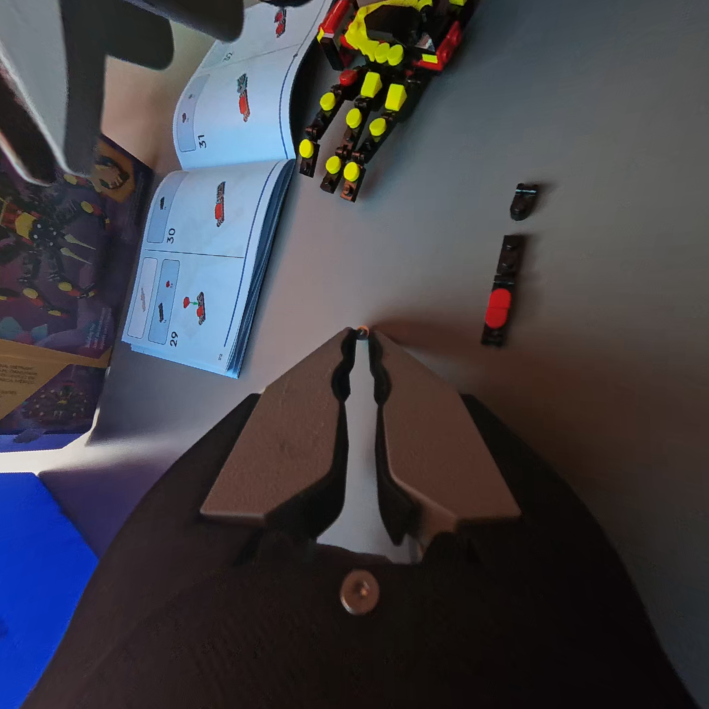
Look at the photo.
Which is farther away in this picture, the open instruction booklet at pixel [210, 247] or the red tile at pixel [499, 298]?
open instruction booklet
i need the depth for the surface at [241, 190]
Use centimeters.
20.0
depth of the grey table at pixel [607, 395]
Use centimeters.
11.2
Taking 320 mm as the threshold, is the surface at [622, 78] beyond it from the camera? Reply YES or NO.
NO.
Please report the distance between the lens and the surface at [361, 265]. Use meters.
0.166
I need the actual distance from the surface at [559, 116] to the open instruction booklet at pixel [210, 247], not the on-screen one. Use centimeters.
19.0
